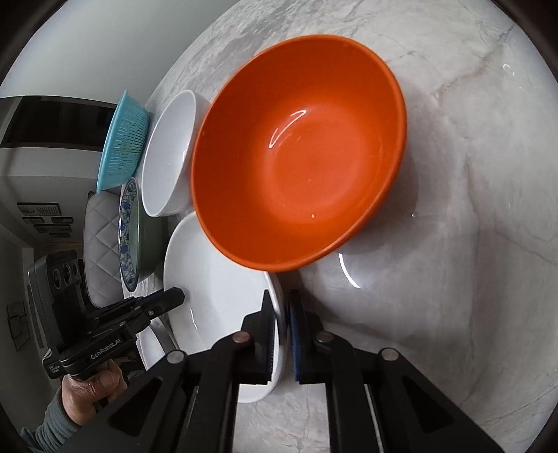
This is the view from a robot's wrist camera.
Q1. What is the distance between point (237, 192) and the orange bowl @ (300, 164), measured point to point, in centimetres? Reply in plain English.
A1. The distance separating point (237, 192) and the orange bowl @ (300, 164) is roughly 4.1 centimetres.

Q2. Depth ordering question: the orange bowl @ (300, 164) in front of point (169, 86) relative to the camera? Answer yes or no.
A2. Yes.

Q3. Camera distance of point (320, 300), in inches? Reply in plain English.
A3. Point (320, 300) appears at a camera distance of 4.7 inches.

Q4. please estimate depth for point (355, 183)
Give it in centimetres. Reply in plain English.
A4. Seen from the camera, point (355, 183) lies at a depth of 9.5 centimetres.

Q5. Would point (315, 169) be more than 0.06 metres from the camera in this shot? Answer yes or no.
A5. Yes.

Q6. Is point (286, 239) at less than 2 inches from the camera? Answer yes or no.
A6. No.

